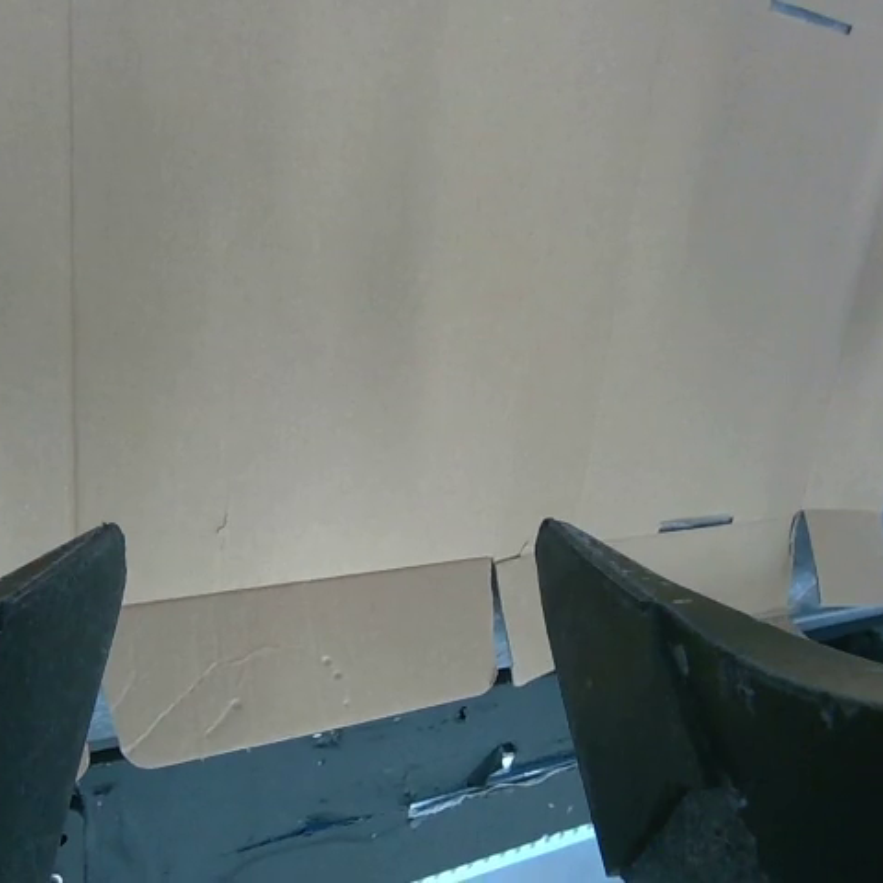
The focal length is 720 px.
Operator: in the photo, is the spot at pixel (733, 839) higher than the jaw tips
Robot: No.
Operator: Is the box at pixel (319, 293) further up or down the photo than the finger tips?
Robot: Up.
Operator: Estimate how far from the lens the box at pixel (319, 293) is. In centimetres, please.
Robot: About 27.3 cm.
